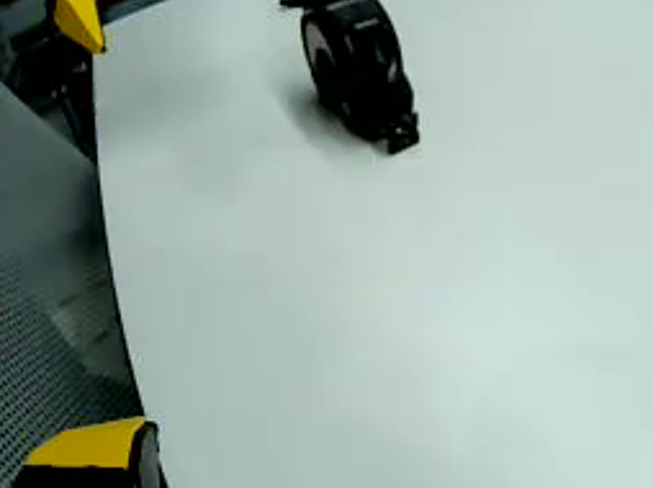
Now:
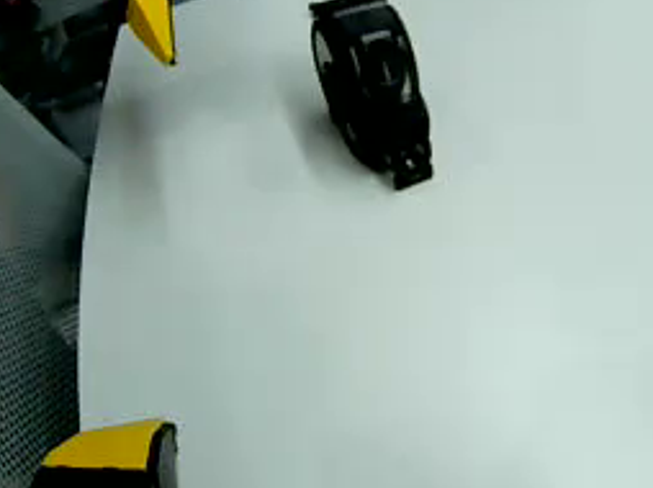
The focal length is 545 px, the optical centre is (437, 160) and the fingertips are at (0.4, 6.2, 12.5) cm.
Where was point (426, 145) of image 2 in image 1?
[411, 115]
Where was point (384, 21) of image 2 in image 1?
[371, 11]
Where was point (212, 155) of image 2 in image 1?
[216, 139]
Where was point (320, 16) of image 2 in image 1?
[311, 9]
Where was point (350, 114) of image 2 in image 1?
[345, 93]
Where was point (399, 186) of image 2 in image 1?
[391, 151]
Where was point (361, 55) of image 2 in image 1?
[354, 41]
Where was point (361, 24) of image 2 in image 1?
[353, 15]
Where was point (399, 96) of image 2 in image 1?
[387, 75]
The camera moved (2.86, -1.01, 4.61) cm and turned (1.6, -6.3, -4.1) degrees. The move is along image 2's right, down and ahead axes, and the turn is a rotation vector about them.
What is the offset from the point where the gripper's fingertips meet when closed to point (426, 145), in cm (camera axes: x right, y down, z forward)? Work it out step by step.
Match in image 1: (411, 115)
Lens distortion: small
Corrected for the turn = (411, 115) rotated by (-1.6, 6.3, 4.1) degrees = (474, 131)
Parallax in x = 474 - 426 = 48 px
Pixels from centre = 474 - 437 = 37 px
Depth = (focal length · move right - pixels from centre · move ahead) / parallax = (545 · 2.86 - 37 · 4.61) / 48 = (1558.7 - 170.57) / 48 = 1388.13 / 48 = 28.9 cm
Right of the camera = (x - centre x) · depth / focal length = (426 - 437) · 28.9 / 545 = -0.6 cm
Down from the camera = (y - centre y) · depth / focal length = (145 - 160) · 28.9 / 545 = -0.8 cm
From the fingertips = (right, down, depth) - fingertips = (-0.6, -0.8, 28.9) - (0.4, 6.2, 12.5) = (-1.0, -7.0, 16.4) cm
Is that point where the fingertips would close? no
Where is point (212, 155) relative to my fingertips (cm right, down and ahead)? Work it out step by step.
Match in image 1: (216, 139)
Lens distortion: large, but it mostly cancels out here
Corrected for the turn = (216, 139) rotated by (-1.6, 6.3, 4.1) degrees = (285, 142)
Parallax in x = 285 - 212 = 73 px
Pixels from centre = 285 - 437 = -152 px
Depth = (focal length · move right - pixels from centre · move ahead) / parallax = (545 · 2.86 - (-152) · 4.61) / 73 = (1558.7 - (-700.72)) / 73 = 2259.42 / 73 = 31.0 cm
Right of the camera ≈ -13.7 cm
Down from the camera ≈ -0.3 cm
From the fingertips = (right, down, depth) - fingertips = (-13.7, -0.3, 31.0) - (0.4, 6.2, 12.5) = (-14.1, -6.5, 18.5) cm
Is that point where the fingertips would close? no
